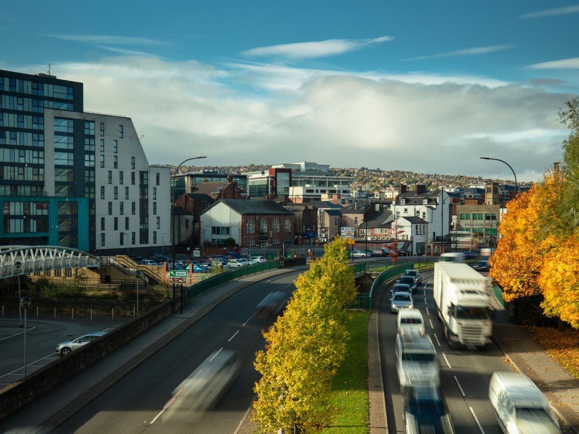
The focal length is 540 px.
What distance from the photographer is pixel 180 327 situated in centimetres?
3612

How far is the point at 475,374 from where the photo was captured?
2540 centimetres

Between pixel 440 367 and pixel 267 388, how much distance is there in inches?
509

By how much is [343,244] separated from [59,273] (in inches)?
1525

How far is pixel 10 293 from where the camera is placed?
176 feet

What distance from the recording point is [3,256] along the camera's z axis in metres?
50.2

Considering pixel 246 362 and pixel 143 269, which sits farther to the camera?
pixel 143 269

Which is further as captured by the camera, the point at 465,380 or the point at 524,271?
the point at 524,271

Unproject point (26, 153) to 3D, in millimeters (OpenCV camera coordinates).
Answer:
(-38660, -9341, 81533)

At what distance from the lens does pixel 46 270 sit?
173 feet

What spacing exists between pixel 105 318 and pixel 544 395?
3598 centimetres

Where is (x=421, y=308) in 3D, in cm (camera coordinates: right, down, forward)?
(1081, 745, 4318)

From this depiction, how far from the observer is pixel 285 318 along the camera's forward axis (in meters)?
22.3

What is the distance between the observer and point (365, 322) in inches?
1504

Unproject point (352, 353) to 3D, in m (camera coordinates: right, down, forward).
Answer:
(3.47, 7.56, 29.41)

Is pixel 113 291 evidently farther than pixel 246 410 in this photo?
Yes

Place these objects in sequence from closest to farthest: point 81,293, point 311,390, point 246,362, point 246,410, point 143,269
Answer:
1. point 311,390
2. point 246,410
3. point 246,362
4. point 81,293
5. point 143,269

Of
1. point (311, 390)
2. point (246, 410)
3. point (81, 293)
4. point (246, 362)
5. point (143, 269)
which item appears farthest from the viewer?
point (143, 269)

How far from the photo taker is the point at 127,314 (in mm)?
46373

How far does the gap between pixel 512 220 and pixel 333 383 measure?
18.8 metres

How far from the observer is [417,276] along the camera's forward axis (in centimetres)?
5736

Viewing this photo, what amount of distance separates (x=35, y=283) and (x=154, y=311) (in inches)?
965

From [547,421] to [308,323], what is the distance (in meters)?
9.28
